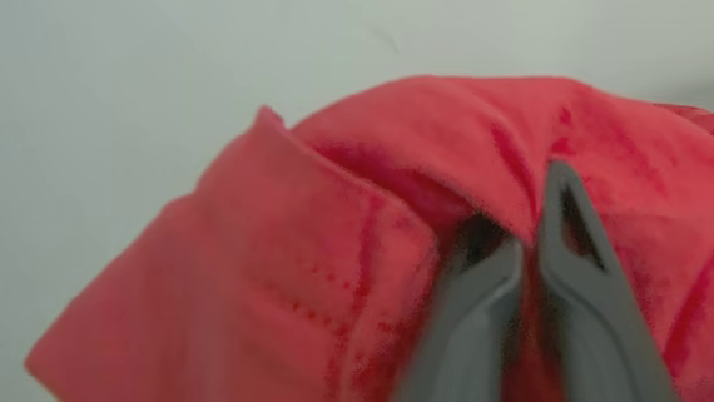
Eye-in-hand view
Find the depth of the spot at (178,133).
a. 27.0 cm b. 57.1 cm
b.
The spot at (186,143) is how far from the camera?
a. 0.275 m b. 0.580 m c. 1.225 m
b.
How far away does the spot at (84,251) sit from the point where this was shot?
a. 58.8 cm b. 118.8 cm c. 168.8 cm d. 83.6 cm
a.
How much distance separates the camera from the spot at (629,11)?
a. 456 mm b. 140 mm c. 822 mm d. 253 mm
c.
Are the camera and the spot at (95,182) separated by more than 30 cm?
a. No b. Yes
b.
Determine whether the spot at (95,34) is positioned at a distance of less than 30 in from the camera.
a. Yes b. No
a.
